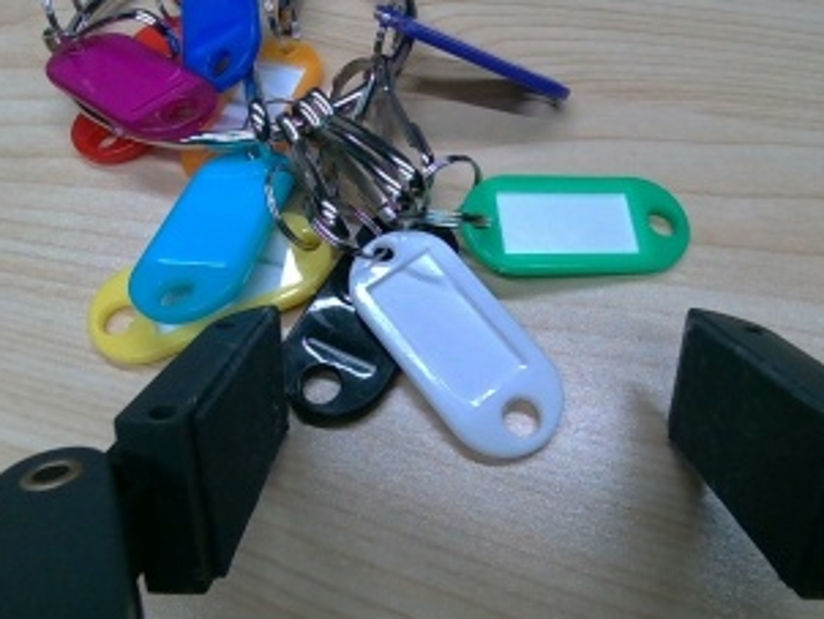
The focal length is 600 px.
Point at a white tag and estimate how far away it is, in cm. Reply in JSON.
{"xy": [462, 339], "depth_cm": 10.7}
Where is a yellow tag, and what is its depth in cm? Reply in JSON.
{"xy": [126, 328], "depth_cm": 11.4}
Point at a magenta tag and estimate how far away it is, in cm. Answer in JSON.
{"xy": [126, 83], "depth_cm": 12.9}
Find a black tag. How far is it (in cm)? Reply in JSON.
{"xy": [331, 361], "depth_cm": 10.9}
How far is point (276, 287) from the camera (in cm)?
11.3
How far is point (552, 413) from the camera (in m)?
0.104
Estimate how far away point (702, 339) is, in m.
0.084
